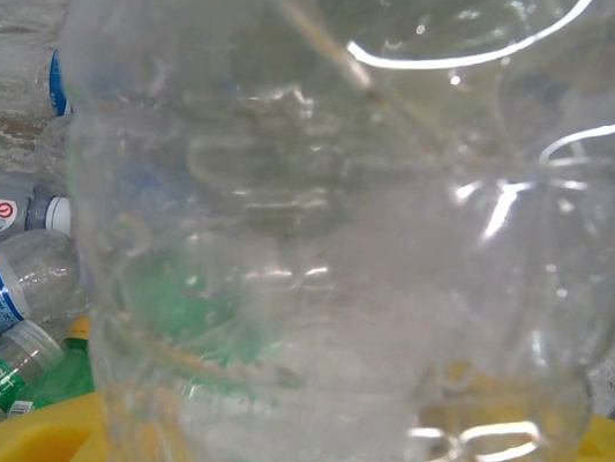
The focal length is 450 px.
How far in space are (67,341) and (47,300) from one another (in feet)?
0.110

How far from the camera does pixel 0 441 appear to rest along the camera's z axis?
2.47 inches

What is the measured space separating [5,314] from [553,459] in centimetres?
32.7

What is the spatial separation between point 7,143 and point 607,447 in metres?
0.476

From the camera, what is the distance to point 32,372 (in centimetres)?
28.5

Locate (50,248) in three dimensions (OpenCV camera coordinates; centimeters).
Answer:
(-18.4, 1.3, 31.4)

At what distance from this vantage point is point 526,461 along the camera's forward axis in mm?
60

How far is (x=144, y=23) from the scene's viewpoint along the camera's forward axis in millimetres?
146

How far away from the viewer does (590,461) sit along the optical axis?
0.060 metres

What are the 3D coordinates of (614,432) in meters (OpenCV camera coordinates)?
(0.044, 0.029, 0.067)

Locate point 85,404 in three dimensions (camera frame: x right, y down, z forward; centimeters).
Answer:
(-3.7, 2.9, 7.4)

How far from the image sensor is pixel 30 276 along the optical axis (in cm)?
29.7

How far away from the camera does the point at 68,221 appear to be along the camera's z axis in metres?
0.339

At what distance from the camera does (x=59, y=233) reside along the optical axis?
0.332 metres

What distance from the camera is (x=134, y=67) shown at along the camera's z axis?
0.148 metres
